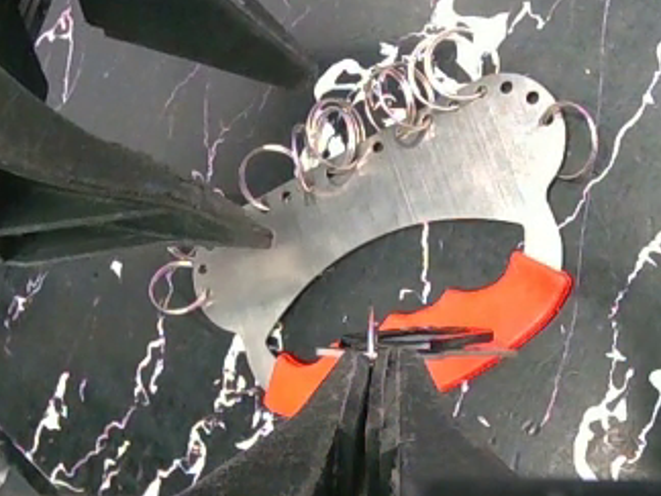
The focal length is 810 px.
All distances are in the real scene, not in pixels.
Question: How far off is the spot at pixel (492, 145) from the spot at pixel (17, 237)?
Answer: 0.145 metres

Question: How far off is the spot at pixel (504, 13) from the spot at pixel (298, 294)?
Answer: 0.119 metres

Question: How far off is the spot at pixel (555, 50) from the spot at pixel (378, 19)?
Answer: 0.066 metres

Question: Give me the difference in range between the spot at pixel (298, 294) and the spot at pixel (555, 50), the first being farther.
Answer: 0.045 metres

Question: What depth does the camera see the spot at pixel (343, 158) at?
Answer: 0.282 metres

Question: Report the depth value at the spot at pixel (378, 19).
Answer: 0.279 metres

